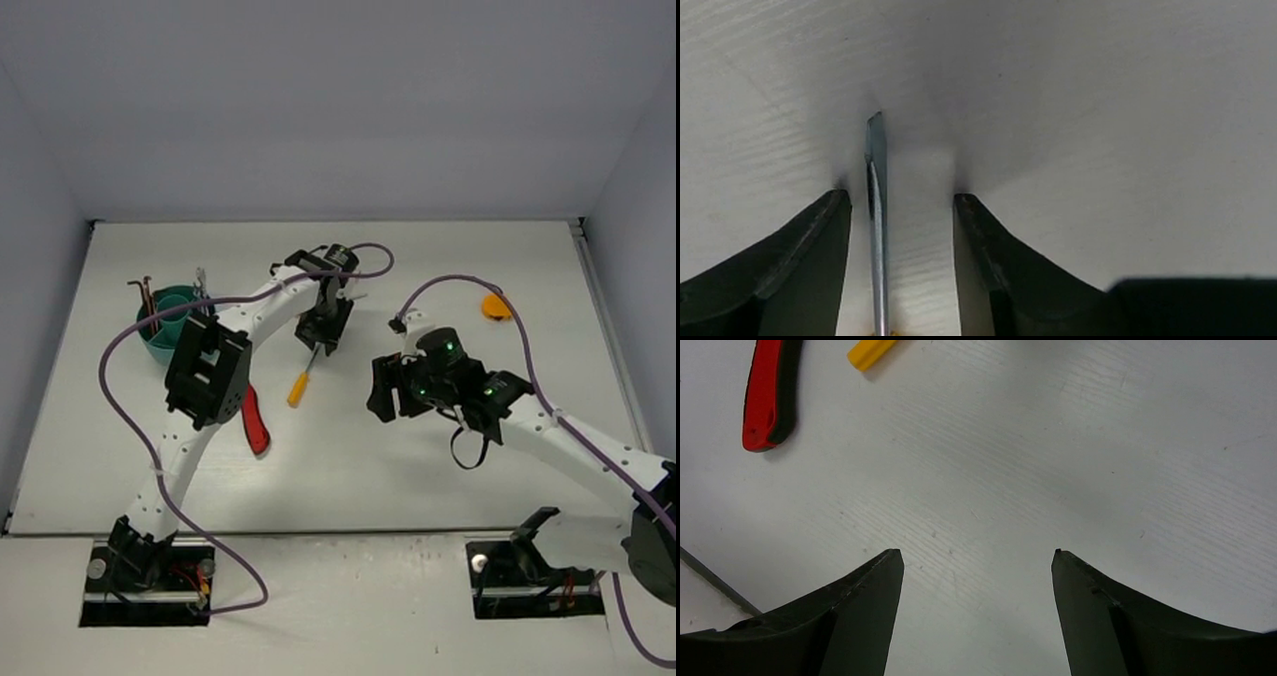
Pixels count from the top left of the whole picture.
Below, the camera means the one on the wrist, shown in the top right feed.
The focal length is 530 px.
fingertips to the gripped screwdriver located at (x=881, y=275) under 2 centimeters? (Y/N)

N.

